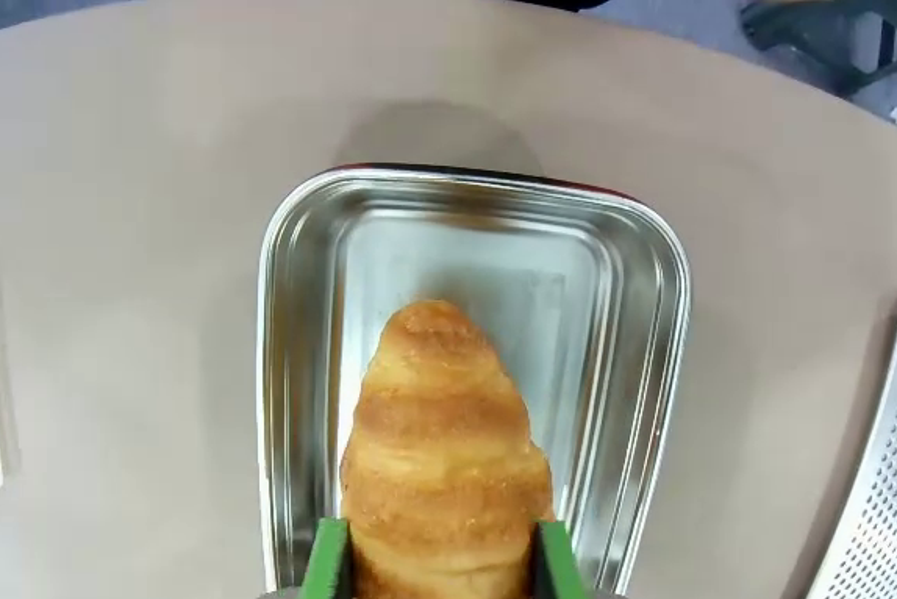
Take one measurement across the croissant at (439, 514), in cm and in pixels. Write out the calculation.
Real span ≈ 5.2 cm
Endpoints: (341, 514), (552, 514)
Apparent span = 552 - 341 = 211 px
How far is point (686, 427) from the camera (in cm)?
22.7
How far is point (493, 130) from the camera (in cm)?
19.3
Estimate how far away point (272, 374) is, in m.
0.17
